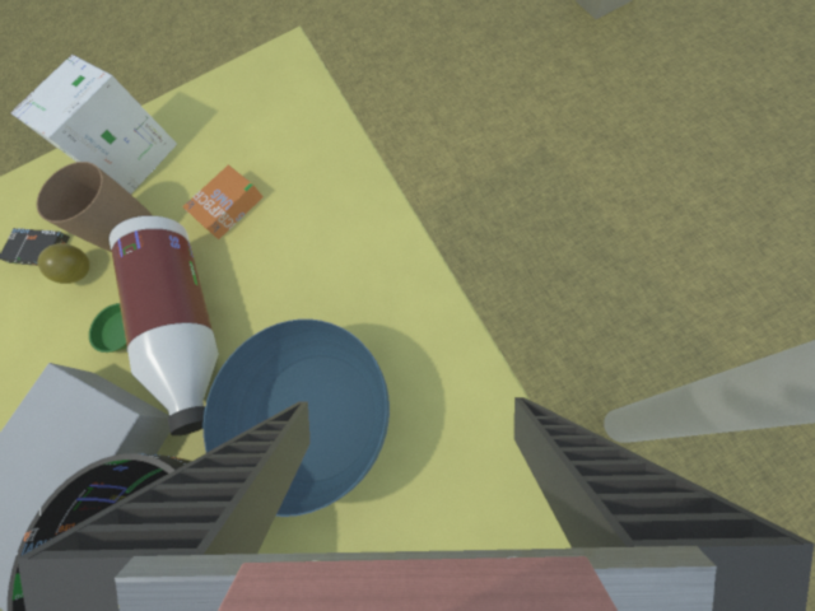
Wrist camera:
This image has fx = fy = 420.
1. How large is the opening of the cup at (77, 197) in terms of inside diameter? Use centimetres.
~6.7 cm
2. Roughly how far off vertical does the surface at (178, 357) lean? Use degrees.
~46°
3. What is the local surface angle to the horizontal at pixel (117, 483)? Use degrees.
~83°
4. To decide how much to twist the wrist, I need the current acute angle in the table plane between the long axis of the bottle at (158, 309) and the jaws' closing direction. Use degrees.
~67°
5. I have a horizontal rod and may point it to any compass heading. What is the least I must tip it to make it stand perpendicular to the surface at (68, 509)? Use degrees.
~2°
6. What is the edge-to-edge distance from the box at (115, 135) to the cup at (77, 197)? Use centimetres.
~1.2 cm
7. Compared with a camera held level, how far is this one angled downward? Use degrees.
~68°
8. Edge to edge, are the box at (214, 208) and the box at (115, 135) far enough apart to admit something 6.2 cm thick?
Yes
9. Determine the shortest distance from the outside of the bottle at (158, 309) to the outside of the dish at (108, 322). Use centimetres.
~1.5 cm
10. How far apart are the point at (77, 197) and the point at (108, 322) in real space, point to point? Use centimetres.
~13.9 cm
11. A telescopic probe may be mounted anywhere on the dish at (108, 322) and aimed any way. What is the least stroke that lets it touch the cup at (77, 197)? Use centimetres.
~6.4 cm
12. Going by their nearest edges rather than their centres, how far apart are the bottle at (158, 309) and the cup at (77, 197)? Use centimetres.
~2.5 cm
